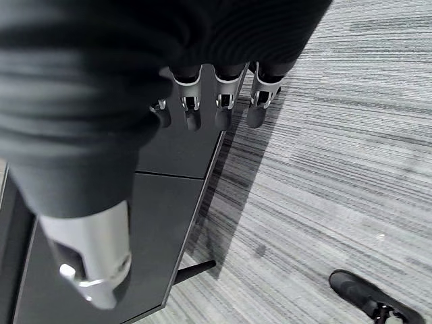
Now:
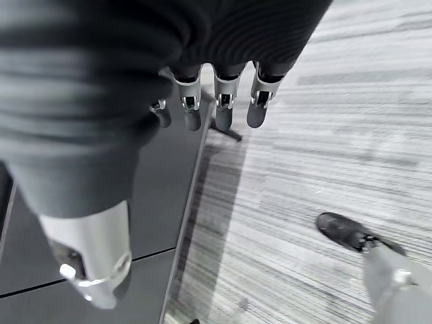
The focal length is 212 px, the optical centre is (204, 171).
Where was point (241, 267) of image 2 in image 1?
[263, 217]
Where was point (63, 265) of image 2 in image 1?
on the gripper
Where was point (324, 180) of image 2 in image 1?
[367, 133]
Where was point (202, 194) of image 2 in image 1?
[231, 147]
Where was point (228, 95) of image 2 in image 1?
on the gripper
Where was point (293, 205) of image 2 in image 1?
[328, 159]
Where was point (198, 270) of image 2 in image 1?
[219, 217]
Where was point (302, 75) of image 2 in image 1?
[360, 18]
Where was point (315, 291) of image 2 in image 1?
[337, 244]
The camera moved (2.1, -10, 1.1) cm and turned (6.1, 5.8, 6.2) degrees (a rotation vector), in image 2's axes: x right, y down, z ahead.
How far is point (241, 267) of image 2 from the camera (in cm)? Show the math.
Same point in image 1: (263, 217)
Lens distortion: small
Corrected for the turn = (263, 217) rotated by (-6.1, -5.8, -6.2) degrees = (248, 234)
Shift in y = 234 - 267 = -33 px
Pixels from centre = 234 - 171 = 63 px
Depth = (focal length · move down - pixels from centre · move ahead) / shift = (212 · (-10) - 63 · 1.1) / (-33) = (-2120 - 69.3) / (-33) = -2189.3 / (-33) = 66.3 cm
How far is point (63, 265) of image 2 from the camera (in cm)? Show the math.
Same point in image 1: it moves with the camera, so can't triangulate
Depth by eye ≈ 6.9 cm
